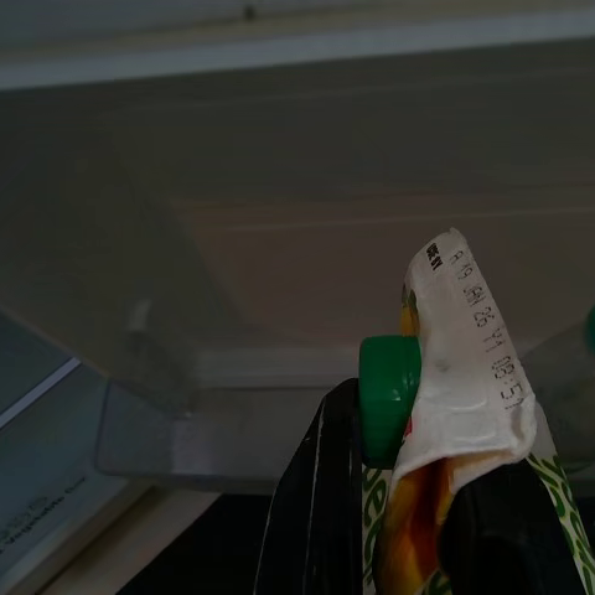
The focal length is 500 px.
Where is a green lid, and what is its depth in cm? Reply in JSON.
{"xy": [389, 365], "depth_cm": 8.6}
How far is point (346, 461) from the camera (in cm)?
7.3
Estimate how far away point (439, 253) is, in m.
0.096
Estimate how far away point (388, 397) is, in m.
0.081
